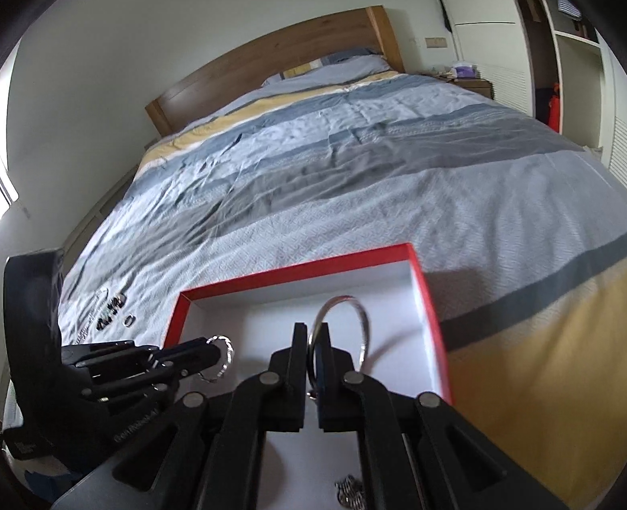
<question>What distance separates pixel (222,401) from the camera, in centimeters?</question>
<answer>6.8 cm</answer>
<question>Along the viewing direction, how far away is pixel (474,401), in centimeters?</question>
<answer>10.6 cm</answer>
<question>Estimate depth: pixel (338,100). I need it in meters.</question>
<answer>0.752 m</answer>
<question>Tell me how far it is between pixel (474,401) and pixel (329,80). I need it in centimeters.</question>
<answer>144.0 cm</answer>
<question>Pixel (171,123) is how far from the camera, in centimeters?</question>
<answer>149.3 cm</answer>
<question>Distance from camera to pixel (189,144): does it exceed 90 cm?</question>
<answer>yes</answer>
